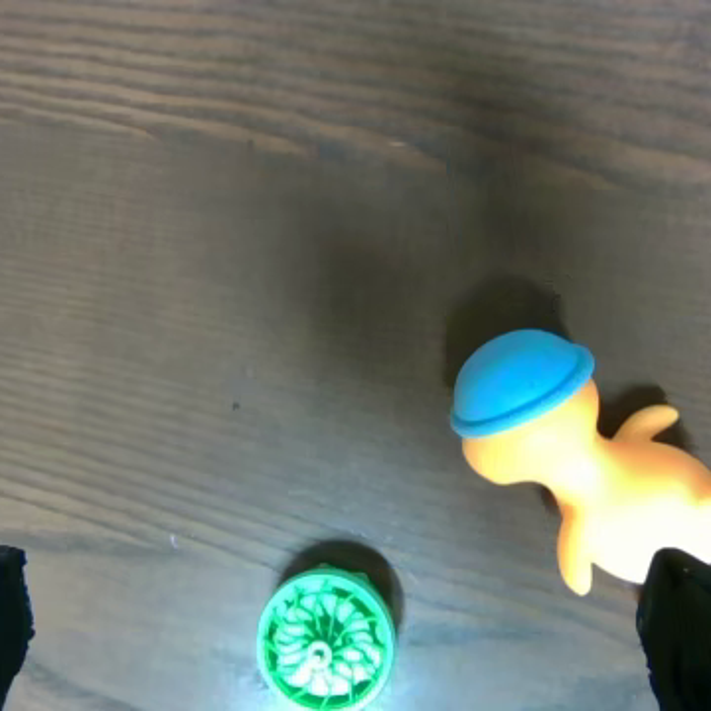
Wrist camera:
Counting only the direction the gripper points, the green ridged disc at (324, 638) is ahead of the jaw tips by ninety-two millimetres.
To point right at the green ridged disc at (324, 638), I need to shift one millimetre right and one hundred twenty-one millimetres down.
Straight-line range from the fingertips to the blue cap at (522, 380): one hundred thirty-seven millimetres.
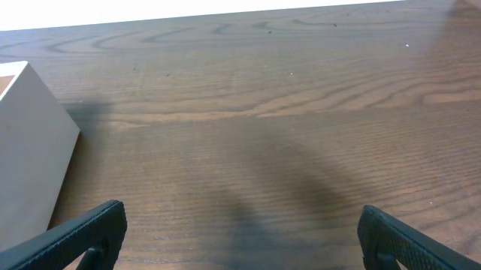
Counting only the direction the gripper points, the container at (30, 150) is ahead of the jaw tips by one hundred thirteen millimetres.
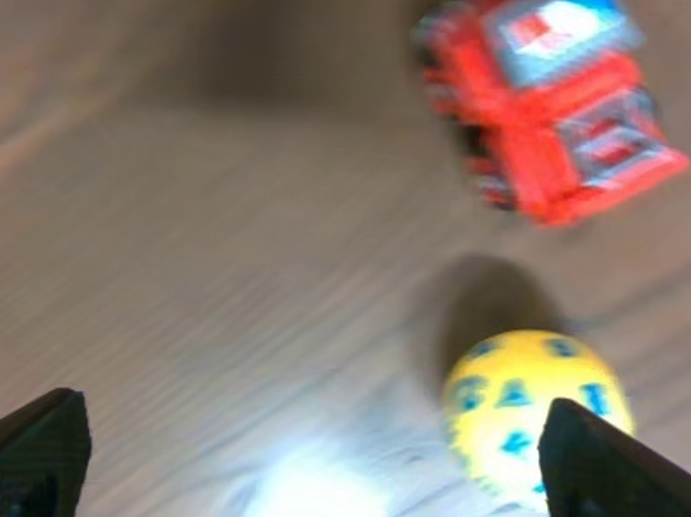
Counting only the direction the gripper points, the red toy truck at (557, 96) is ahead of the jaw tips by one hundred twenty-three millimetres.
